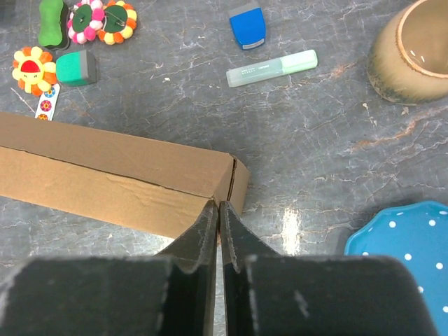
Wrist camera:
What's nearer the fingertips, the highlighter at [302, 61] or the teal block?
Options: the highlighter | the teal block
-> the highlighter
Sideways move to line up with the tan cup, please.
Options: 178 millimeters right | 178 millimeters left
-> 178 millimeters right
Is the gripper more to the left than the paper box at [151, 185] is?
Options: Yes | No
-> No
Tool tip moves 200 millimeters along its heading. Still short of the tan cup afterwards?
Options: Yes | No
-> No
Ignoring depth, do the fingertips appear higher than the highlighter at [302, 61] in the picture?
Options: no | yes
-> no
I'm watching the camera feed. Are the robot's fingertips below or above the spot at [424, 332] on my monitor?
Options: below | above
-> above
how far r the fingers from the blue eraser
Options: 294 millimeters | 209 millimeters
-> 294 millimeters
